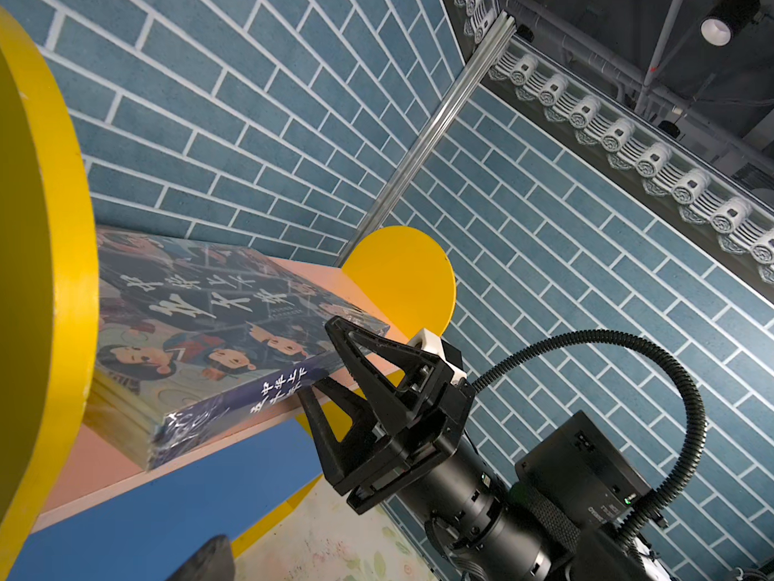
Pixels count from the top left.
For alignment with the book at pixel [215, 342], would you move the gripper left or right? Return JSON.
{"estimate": "left"}

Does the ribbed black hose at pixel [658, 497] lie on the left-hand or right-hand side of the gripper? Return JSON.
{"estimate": "right"}

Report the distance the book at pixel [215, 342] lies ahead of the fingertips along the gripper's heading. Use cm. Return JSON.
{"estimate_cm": 12.2}

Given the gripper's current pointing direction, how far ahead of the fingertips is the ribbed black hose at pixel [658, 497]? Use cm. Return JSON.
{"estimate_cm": 7.3}

